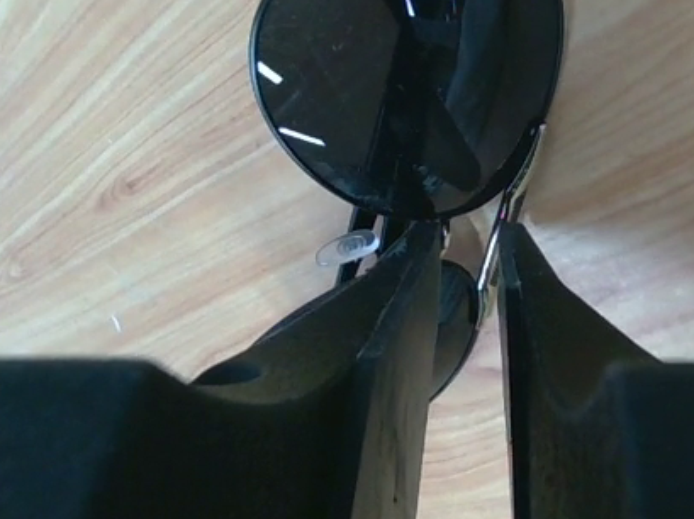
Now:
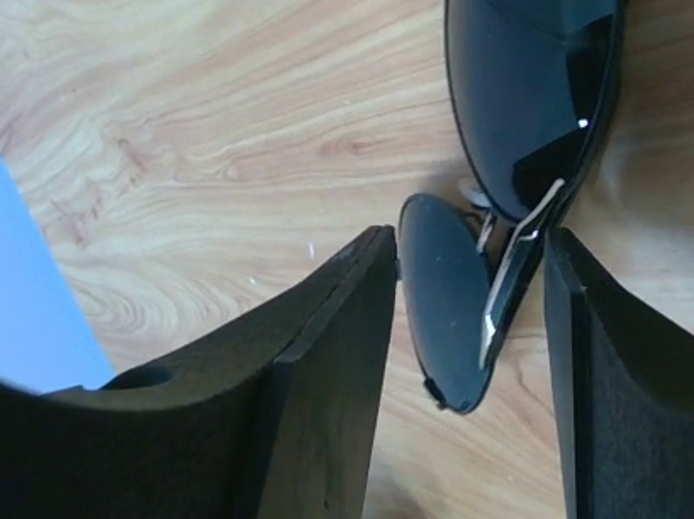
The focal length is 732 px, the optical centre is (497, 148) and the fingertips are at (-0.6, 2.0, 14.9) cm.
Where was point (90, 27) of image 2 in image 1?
out of view
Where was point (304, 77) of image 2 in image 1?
[64, 131]
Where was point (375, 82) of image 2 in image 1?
[131, 109]
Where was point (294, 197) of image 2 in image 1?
[85, 270]
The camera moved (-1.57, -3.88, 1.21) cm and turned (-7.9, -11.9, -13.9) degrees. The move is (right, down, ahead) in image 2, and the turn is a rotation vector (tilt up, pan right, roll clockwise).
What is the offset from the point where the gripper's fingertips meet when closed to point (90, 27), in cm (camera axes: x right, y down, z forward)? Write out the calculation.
Same point in image 1: out of view, so can't triangulate
Depth by eye: about 31.7 cm
Right of the camera: about -17.8 cm
Down from the camera: about -5.3 cm
From the fingertips = (right, down, depth) - fingertips = (-17.8, -5.3, 31.7) - (-0.6, 2.0, 14.9) = (-17.2, -7.3, 16.8) cm
Would the fingertips close on that exact spot? no
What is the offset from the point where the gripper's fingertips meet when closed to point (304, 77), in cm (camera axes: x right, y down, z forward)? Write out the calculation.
Same point in image 1: (64, 131)
Lens distortion: small
With the camera's turn undone = (64, 131) rotated by (7.9, 11.9, 13.9) degrees = (268, -43)
Parallax in y = -43 - 77 = -120 px
Pixels from centre = -43 - 148 = -191 px
Depth = (focal length * move down - pixels from centre * move ahead) / parallax = (732 * (-3.88) - (-191) * 1.21) / (-120) = (-2840.16 - (-231.11)) / (-120) = -2609.05 / (-120) = 21.7 cm
Right of the camera = (x - centre x) * depth / focal length = (304 - 497) * 21.7 / 732 = -5.7 cm
Down from the camera = (y - centre y) * depth / focal length = (77 - 148) * 21.7 / 732 = -2.1 cm
From the fingertips = (right, down, depth) - fingertips = (-5.7, -2.1, 21.7) - (-0.6, 2.0, 14.9) = (-5.1, -4.1, 6.8) cm
Would the fingertips close on that exact spot? no
